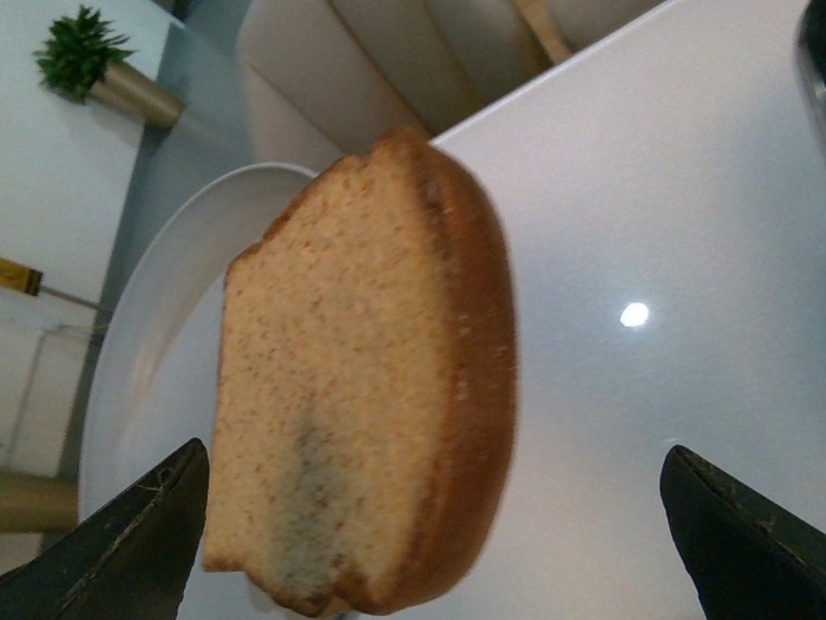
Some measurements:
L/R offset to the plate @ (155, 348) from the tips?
left by 12.9 centimeters
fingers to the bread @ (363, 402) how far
2.8 centimeters
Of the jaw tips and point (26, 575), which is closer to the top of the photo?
the jaw tips
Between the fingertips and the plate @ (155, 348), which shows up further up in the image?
the plate @ (155, 348)
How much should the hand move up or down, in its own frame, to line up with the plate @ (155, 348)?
down by 7.7 centimeters
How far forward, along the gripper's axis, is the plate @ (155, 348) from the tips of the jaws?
16.8 centimeters
